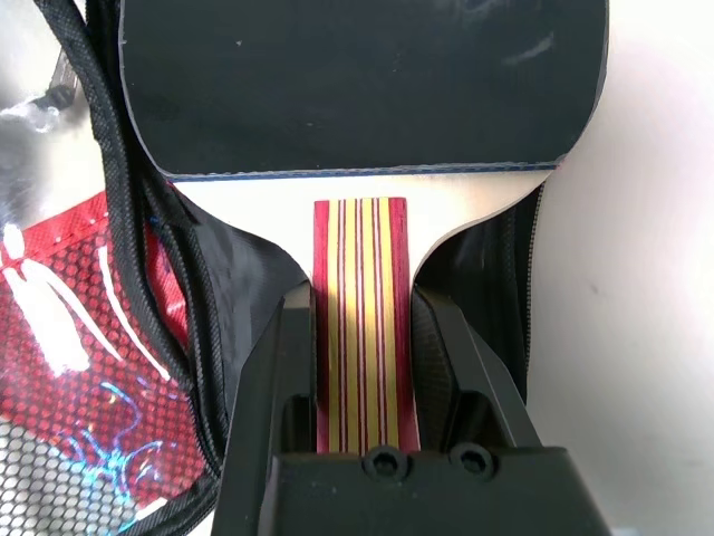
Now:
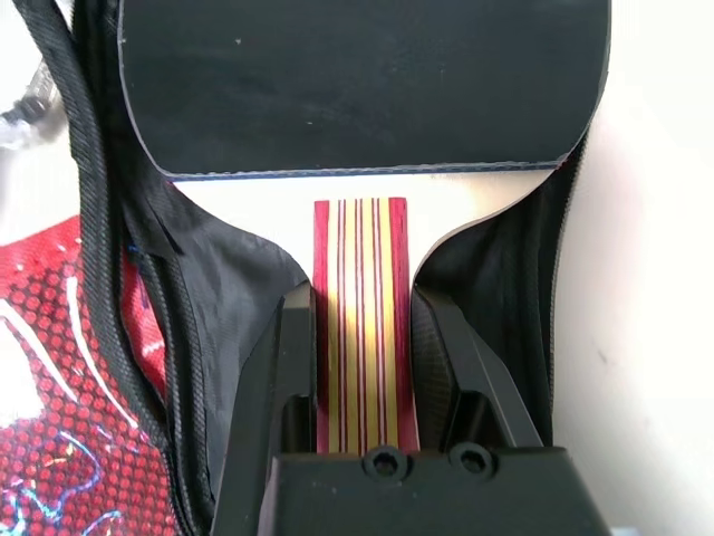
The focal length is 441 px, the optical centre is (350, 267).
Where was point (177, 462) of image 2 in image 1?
[200, 404]
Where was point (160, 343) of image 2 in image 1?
[181, 302]
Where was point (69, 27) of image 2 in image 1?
[84, 18]
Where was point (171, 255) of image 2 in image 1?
[187, 225]
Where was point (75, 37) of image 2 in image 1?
[89, 27]
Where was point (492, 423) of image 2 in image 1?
on the gripper
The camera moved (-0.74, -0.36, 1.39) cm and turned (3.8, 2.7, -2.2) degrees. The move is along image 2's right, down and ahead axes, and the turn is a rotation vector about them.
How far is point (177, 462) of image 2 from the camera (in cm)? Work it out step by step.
In image 1: (200, 404)
Lens distortion: small
With the camera's turn undone = (200, 404) rotated by (-3.8, -2.7, 2.2) degrees = (167, 433)
Shift in y = 433 − 462 = -29 px
Pixels from centre = 433 − 267 = 166 px
Depth = (focal length × move down − pixels from centre × move ahead) / shift = (441 × (-0.36) − 166 × 1.39) / (-29) = (-158.76 − 230.74) / (-29) = -389.5 / (-29) = 13.4 cm
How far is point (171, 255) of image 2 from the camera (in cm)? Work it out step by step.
In image 1: (187, 225)
Lens distortion: small
With the camera's turn undone = (187, 225) rotated by (-3.8, -2.7, 2.2) degrees = (165, 247)
Shift in y = 247 − 255 = -8 px, too small to triangulate
Depth ≈ 14.6 cm
